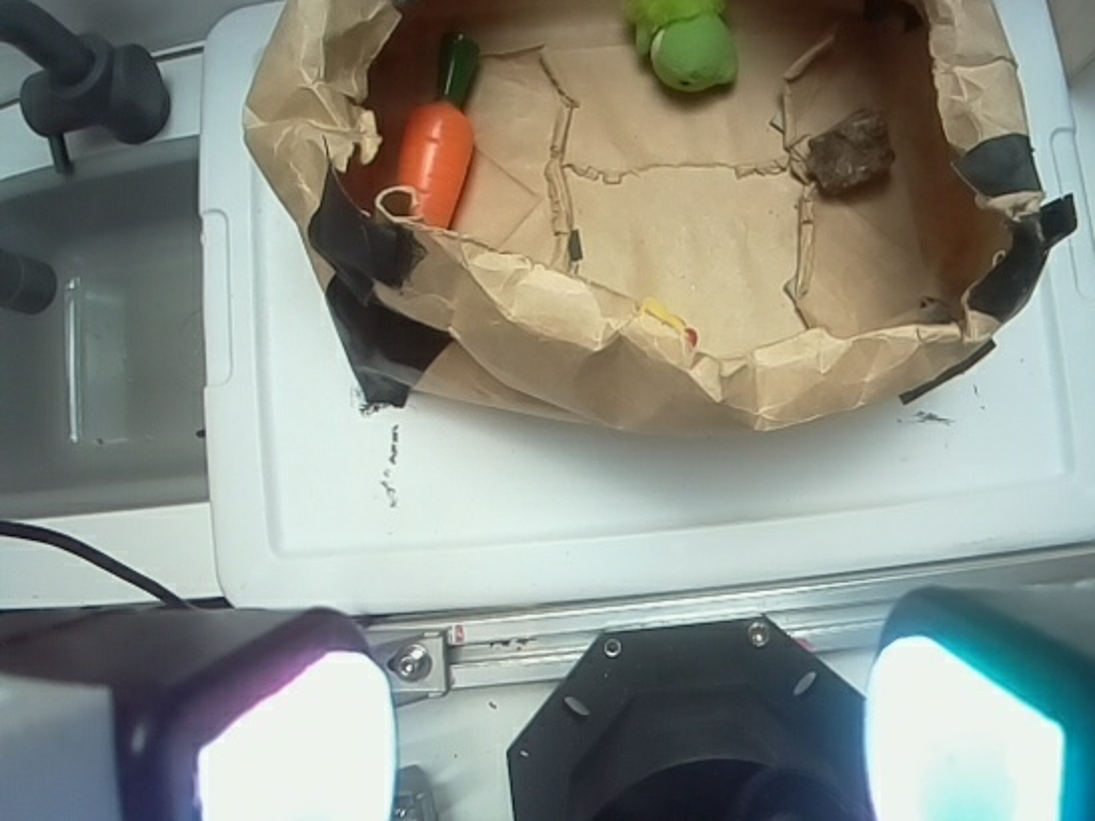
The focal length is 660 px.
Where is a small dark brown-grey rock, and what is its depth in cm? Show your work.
Pixel: (853, 153)
Edges: (806, 172), (887, 137)
Size in pixels = √((887 - 806)² + (172 - 137)²) = 88 px
True size ≈ 3.6 cm
Distance = focal length × true size / size in pixels = 660 × 3.6 / 88 = 27.0 cm
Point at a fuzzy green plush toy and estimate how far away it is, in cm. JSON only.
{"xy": [681, 17], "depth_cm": 27.2}
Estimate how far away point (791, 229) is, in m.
0.300
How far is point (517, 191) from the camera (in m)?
0.302
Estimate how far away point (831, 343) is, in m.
0.186
